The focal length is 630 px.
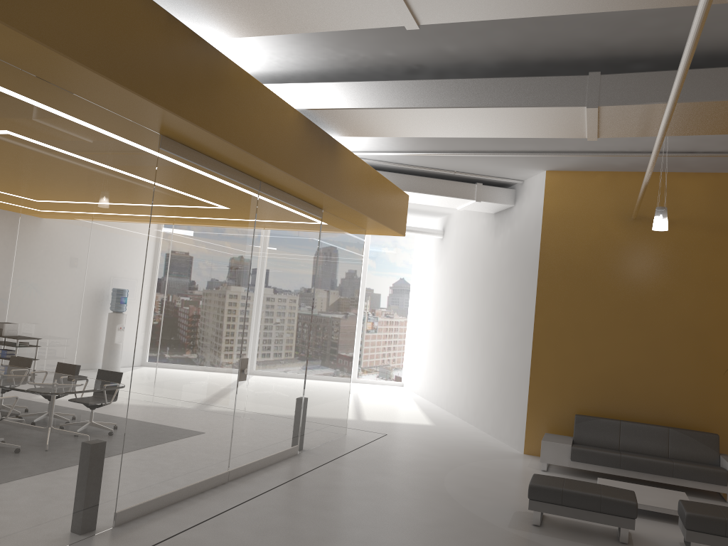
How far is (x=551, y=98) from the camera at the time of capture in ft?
19.3

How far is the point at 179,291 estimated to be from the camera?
18.9 feet

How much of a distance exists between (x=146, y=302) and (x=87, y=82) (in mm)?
1901

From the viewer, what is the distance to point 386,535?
5.59 m

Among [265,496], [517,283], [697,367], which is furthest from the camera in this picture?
[517,283]

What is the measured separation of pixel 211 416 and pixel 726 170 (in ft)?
25.9

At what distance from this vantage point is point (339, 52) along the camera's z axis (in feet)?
20.6

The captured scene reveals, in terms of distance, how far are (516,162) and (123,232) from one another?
21.6ft

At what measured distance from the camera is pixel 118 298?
16.5ft

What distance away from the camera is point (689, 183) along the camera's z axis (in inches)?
370

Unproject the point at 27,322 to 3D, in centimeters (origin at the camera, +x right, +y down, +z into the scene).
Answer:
(-226, 33, 423)

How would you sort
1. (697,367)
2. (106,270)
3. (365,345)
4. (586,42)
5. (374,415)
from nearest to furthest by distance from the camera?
(106,270) → (586,42) → (697,367) → (374,415) → (365,345)

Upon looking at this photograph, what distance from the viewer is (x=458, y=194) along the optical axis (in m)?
11.1

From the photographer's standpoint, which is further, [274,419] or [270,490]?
[274,419]

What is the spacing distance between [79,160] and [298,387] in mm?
4538

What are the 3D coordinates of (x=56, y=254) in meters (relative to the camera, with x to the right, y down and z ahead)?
(-2.16, -0.13, 4.42)

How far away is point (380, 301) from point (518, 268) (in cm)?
739

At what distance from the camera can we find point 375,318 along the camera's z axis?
1773 centimetres

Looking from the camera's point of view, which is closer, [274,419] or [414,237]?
[274,419]

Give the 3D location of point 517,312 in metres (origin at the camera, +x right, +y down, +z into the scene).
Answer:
(2.59, 0.66, 10.61)

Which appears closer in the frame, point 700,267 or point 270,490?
point 270,490

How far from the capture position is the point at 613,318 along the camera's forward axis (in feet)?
31.4

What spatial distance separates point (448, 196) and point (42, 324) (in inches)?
309
